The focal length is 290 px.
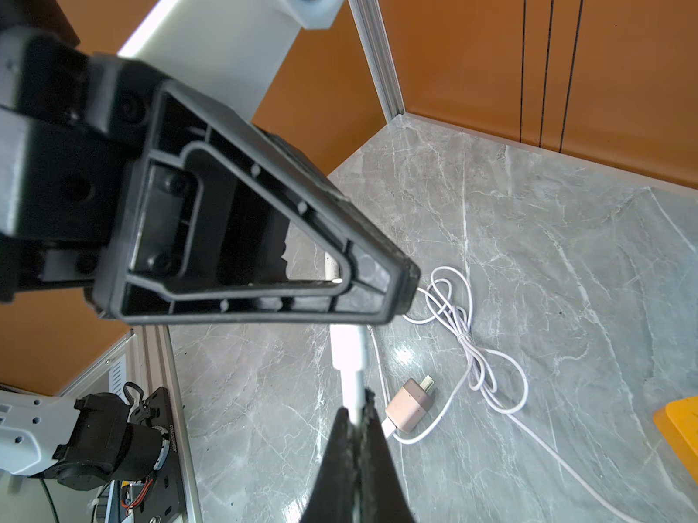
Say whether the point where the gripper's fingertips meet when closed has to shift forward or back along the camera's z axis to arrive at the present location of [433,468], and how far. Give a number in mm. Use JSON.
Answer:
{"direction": "forward", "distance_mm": 216}

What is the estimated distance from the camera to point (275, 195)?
0.254ft

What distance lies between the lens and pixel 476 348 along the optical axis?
34.3 cm

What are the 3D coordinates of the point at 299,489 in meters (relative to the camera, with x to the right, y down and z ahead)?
(-0.058, 0.252, 0.355)

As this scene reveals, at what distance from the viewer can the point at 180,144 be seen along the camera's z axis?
3.21 inches

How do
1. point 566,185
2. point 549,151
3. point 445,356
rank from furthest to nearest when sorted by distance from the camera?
point 549,151 → point 566,185 → point 445,356

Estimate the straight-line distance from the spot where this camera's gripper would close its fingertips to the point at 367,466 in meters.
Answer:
0.025

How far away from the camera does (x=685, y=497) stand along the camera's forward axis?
9.18 inches

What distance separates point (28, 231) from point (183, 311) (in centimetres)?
3.9

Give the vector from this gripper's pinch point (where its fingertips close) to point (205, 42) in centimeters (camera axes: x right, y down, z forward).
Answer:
(-5.1, -11.7, 0.2)

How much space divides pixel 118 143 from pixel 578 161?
1.865 feet

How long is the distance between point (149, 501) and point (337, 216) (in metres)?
0.536

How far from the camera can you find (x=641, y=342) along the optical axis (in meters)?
0.296

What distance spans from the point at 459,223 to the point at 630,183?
0.228 meters

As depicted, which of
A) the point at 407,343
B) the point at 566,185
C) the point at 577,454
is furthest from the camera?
the point at 566,185

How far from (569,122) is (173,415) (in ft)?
2.527

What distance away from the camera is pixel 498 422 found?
0.310 metres

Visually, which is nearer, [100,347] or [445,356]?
[445,356]

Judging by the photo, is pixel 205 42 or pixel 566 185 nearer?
pixel 205 42

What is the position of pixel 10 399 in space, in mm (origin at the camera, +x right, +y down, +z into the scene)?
(-356, 135, 322)

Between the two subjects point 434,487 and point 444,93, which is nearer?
point 434,487

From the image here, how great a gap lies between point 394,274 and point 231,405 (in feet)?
1.563

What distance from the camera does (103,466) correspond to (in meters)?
0.370

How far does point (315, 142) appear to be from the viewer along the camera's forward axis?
0.692 metres

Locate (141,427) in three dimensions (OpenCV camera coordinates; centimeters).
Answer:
(-29.9, 22.4, 43.9)

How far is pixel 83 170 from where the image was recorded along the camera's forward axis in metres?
0.078

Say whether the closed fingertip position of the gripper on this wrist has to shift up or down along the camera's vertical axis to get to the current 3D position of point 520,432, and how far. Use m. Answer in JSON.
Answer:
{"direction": "down", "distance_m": 0.114}
